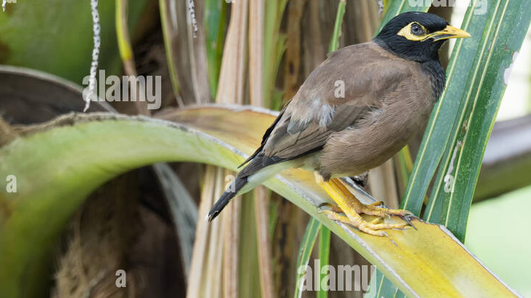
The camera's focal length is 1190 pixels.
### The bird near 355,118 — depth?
Somewhere near 0.707 m.

